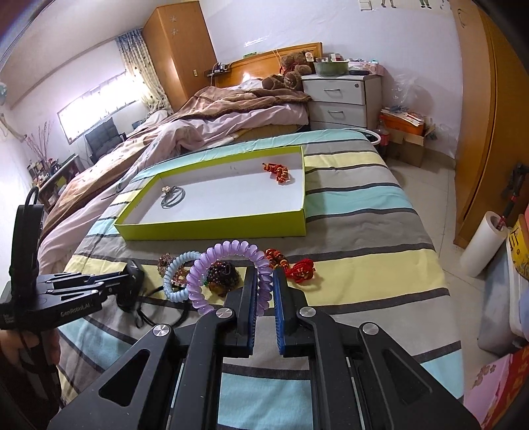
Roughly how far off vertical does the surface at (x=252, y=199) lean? 89°
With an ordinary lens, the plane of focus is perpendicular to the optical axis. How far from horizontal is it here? 50°
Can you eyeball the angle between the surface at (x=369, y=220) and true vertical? 90°
